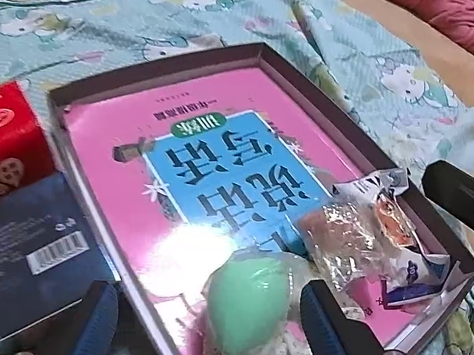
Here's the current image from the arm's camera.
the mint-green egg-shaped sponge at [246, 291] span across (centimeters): 4
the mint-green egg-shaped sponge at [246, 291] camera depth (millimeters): 170
